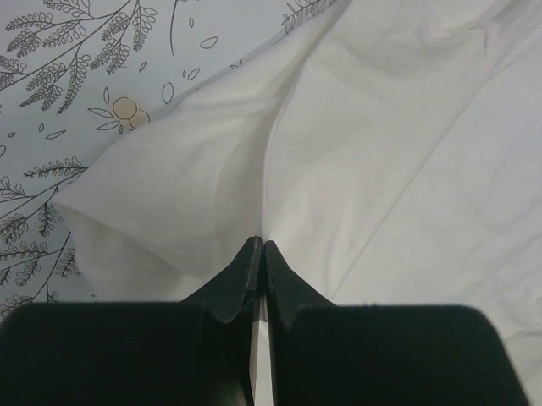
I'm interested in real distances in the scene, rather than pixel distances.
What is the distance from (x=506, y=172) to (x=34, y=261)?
0.997 ft

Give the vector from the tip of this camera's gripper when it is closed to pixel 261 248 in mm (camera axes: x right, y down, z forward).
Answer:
(0, -1, -19)

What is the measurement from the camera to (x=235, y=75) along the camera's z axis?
15.9 cm

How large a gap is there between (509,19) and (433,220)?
0.127m

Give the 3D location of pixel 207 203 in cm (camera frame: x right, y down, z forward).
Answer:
(-2.9, -0.1, 17.0)

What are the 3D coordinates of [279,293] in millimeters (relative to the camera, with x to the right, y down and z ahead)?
(4, 22, 86)

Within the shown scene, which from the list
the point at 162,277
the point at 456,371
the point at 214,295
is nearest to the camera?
the point at 456,371

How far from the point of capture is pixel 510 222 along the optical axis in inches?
10.06

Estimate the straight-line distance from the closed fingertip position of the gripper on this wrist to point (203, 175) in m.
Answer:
0.047

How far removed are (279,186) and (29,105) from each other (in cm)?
12.2

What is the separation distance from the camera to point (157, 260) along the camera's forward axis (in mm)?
173

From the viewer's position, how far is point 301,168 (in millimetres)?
181

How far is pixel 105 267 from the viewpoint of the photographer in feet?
0.536

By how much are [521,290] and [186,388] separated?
35.5cm

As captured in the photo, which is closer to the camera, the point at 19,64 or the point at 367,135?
the point at 19,64

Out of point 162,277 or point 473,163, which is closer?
point 162,277

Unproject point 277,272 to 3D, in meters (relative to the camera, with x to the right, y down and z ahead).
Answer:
(0.004, 0.020, 0.101)

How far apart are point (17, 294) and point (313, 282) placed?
0.160 metres

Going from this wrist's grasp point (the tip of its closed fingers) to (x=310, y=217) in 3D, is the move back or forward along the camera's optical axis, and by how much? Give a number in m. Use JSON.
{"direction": "forward", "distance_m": 0.039}

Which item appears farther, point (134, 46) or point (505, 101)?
point (505, 101)

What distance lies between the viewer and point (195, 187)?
0.166 m

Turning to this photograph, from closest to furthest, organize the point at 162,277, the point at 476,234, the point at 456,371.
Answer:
the point at 456,371, the point at 162,277, the point at 476,234

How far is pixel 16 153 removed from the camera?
149 millimetres

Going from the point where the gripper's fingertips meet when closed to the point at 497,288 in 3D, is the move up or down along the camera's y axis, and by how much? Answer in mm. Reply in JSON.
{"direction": "down", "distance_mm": 53}

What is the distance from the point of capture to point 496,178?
235 millimetres

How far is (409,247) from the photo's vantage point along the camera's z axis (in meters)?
0.235

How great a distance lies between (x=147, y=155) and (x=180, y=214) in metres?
0.033
